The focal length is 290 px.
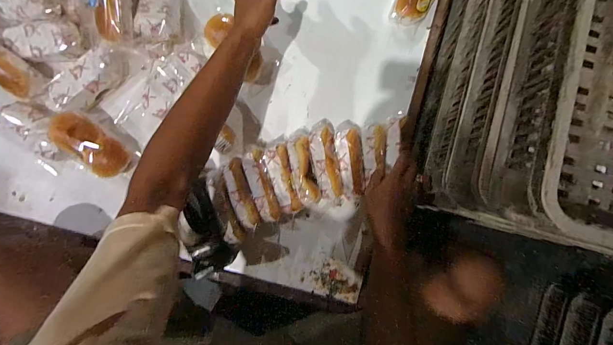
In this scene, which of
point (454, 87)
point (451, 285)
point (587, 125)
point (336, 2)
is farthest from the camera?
point (336, 2)

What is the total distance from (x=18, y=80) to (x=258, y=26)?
48.7 cm

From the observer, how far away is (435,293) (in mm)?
478

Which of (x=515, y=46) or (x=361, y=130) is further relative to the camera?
(x=361, y=130)

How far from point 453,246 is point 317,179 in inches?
10.07

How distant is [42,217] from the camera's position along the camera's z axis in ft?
1.906

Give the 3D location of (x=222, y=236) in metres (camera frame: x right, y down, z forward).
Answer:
(-0.156, 0.118, 0.544)

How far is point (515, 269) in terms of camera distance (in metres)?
0.405

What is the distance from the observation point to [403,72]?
2.004 ft

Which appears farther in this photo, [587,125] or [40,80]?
[40,80]

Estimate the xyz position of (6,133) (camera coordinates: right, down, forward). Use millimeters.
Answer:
(-576, -76, 556)

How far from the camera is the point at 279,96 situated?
60.7 cm

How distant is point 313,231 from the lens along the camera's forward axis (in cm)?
61.3

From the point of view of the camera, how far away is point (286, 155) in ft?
1.834

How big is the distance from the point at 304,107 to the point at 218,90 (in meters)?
0.239

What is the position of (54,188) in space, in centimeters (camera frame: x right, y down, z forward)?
(-50.9, 3.2, 58.7)

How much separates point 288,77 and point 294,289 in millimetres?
441

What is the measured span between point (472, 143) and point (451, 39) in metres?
0.290

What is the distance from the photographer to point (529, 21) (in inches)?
14.70

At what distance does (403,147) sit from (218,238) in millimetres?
380

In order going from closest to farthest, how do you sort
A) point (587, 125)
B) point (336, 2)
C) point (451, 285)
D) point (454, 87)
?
1. point (587, 125)
2. point (451, 285)
3. point (454, 87)
4. point (336, 2)

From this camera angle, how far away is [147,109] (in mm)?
555

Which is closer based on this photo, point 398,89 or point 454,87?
point 454,87
